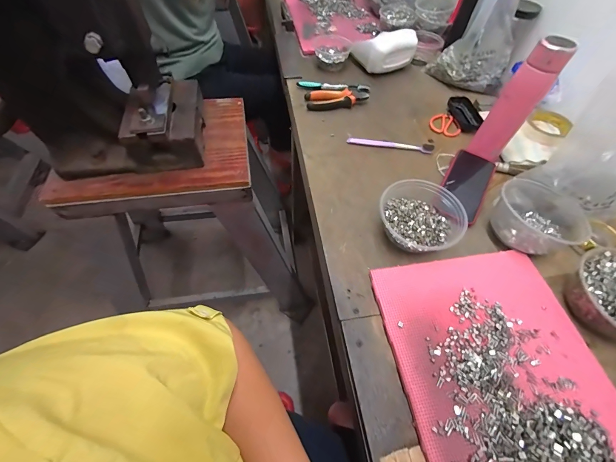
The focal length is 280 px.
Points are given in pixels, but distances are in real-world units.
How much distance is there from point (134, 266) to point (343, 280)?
65.5 cm

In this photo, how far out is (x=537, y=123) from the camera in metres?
0.63

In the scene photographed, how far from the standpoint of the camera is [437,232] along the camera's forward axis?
45.0 centimetres

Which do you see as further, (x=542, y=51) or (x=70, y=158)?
(x=70, y=158)

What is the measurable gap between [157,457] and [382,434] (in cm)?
26.8

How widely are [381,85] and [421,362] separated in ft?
2.20

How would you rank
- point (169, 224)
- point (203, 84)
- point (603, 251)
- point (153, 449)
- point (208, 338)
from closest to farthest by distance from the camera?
point (153, 449), point (208, 338), point (603, 251), point (203, 84), point (169, 224)

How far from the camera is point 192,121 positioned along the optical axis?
1.850 ft

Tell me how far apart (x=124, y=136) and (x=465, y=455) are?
0.69 meters

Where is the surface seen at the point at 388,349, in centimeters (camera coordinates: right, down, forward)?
(11.1, 16.4, 38.4)

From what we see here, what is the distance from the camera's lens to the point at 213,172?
594mm

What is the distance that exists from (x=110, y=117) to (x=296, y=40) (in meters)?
0.56

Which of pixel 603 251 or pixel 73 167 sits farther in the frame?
pixel 73 167

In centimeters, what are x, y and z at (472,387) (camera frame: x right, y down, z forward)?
(20.7, 19.7, 34.8)

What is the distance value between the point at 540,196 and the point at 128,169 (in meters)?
0.80

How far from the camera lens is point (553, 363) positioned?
36.7 cm

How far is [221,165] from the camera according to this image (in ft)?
1.99

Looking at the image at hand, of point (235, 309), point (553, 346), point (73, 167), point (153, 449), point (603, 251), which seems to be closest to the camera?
point (153, 449)

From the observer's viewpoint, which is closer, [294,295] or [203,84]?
[203,84]

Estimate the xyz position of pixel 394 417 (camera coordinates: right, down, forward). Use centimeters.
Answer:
(10.7, 22.9, 34.2)

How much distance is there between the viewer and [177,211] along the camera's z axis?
1.13m

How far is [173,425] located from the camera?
7.32 inches

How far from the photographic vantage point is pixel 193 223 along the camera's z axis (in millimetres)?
1264
